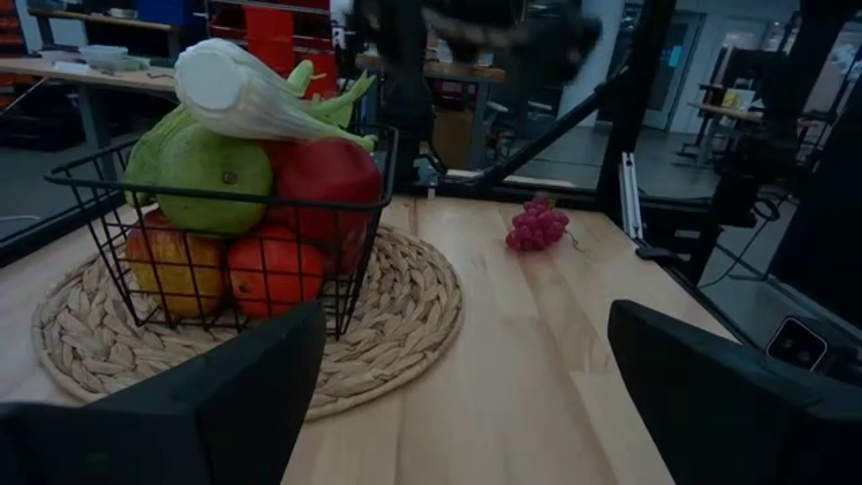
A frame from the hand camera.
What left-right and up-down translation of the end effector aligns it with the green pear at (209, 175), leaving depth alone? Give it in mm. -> left: 156, then up: 3
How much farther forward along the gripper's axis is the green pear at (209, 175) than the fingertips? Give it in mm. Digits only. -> 181
